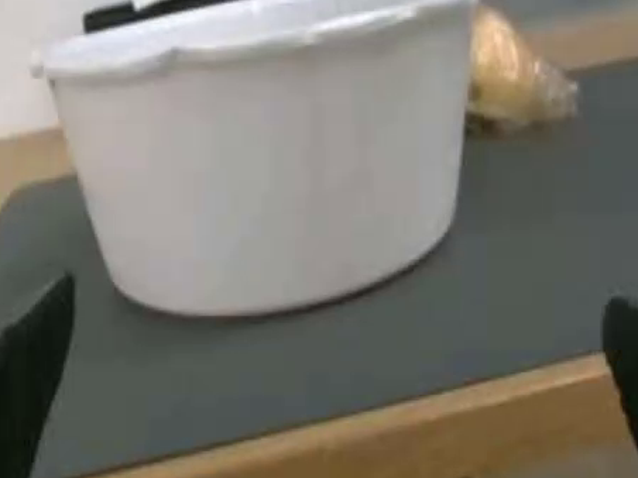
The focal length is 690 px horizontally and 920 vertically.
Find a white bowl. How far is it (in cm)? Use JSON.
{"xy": [268, 147], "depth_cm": 27.5}
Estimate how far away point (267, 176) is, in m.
0.28
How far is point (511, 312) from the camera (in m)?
0.29
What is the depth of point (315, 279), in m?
0.30
